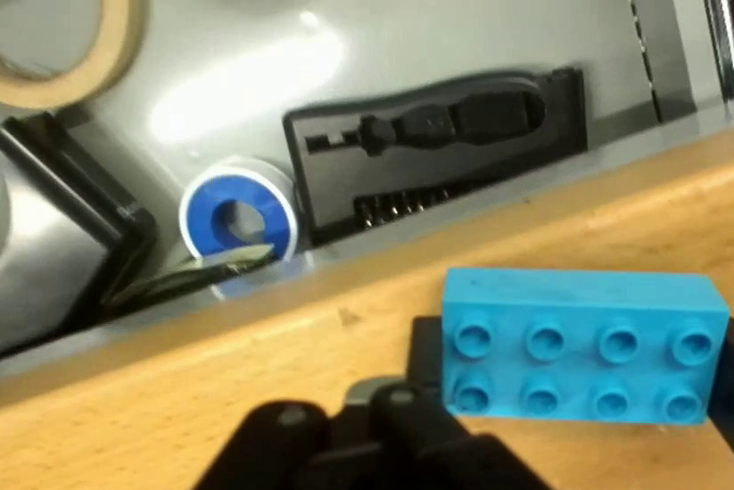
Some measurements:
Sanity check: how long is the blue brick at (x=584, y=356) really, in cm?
I'd say 6.4 centimetres.
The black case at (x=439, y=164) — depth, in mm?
It's 280 millimetres away.
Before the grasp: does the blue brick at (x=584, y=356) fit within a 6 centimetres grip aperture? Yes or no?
Yes
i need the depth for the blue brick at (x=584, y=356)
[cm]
Somewhere near 15.3 centimetres.
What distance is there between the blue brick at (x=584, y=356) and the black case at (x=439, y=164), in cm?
Roughly 15.3 centimetres in a straight line.
